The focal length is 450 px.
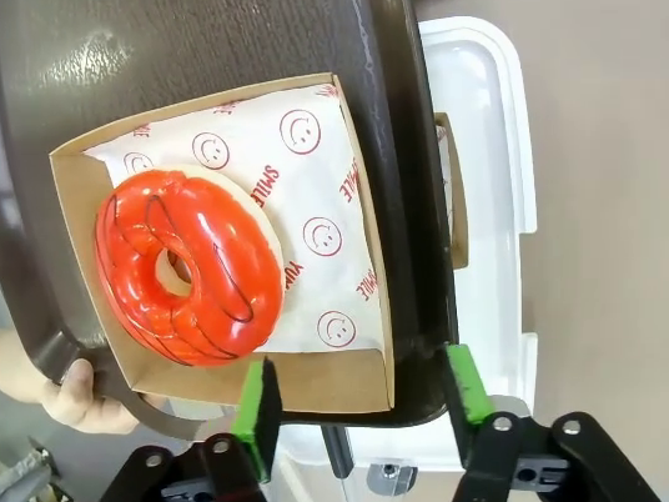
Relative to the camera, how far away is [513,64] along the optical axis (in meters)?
0.310

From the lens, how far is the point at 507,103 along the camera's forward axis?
0.325 m

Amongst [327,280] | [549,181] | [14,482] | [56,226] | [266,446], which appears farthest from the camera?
[14,482]

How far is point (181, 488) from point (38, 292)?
25.1 cm

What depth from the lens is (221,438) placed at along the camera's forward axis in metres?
0.099

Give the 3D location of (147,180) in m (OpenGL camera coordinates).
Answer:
(-0.072, 0.027, -0.164)

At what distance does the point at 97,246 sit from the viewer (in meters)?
0.185

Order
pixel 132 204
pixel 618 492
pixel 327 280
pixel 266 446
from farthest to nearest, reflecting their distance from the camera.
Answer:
1. pixel 327 280
2. pixel 132 204
3. pixel 266 446
4. pixel 618 492

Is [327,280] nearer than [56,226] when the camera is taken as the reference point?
Yes

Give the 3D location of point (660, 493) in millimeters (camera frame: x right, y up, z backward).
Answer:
(445, -329, -432)

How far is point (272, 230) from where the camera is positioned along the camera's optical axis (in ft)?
0.581

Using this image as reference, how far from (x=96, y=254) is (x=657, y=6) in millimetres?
445

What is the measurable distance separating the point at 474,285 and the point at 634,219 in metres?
0.164

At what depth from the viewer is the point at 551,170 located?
0.353m

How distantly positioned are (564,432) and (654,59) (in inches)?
14.14

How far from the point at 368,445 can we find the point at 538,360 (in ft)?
0.710

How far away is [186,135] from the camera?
0.559 feet

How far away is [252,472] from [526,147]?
0.323m

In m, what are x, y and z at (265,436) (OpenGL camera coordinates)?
(-0.018, -0.048, -0.111)

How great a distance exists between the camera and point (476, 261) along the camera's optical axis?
0.396 m

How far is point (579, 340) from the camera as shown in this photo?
0.397m

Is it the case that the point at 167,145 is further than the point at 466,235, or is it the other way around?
the point at 466,235

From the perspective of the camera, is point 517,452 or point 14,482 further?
point 14,482
